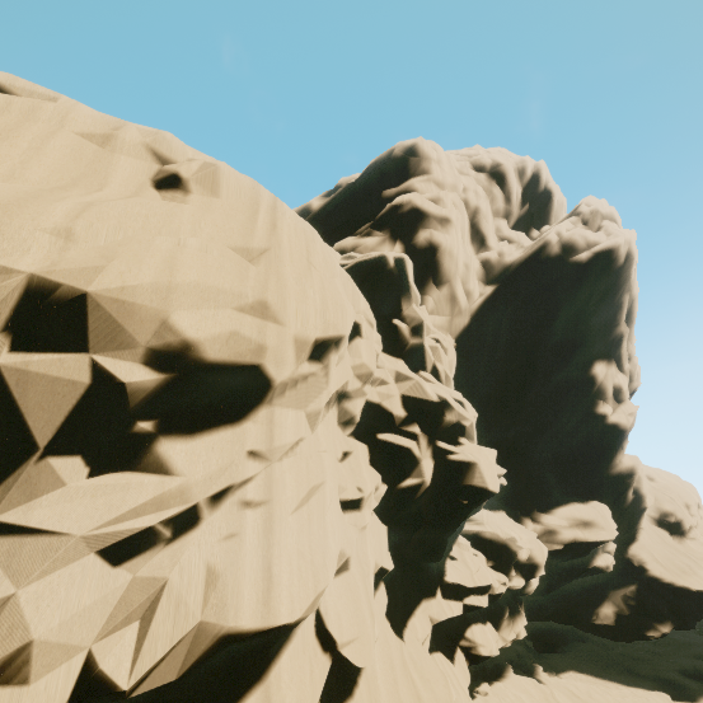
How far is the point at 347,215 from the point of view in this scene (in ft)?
85.2

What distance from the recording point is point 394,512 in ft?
44.6

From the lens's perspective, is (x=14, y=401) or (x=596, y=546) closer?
(x=14, y=401)

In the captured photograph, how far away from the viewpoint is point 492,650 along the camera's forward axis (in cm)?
1801

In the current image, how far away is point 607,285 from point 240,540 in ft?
104

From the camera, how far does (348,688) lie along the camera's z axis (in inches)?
332

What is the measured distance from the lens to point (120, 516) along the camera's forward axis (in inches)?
188

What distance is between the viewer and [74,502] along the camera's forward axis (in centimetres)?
467

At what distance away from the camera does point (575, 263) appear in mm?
27825

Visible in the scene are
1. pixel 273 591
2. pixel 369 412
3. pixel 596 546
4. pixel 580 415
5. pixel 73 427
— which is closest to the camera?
pixel 73 427

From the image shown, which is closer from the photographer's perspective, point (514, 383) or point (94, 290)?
point (94, 290)

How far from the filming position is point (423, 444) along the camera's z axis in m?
14.0

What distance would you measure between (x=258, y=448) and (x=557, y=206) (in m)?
37.0

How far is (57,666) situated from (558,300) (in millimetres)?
30532

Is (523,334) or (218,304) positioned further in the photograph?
(523,334)

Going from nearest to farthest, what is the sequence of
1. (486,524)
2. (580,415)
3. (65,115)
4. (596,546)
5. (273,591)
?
(273,591), (65,115), (486,524), (596,546), (580,415)

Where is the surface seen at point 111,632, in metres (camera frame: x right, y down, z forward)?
(-2.80, 3.27, 4.54)

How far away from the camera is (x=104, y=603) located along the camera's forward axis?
458 cm

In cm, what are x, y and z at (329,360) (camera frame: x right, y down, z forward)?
(-49, 21, 901)

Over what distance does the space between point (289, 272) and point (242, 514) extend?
4369 mm

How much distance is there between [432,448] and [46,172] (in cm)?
1294

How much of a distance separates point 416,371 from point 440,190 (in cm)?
1382

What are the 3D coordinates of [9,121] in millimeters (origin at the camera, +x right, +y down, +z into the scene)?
(-6486, -4357, 7520)
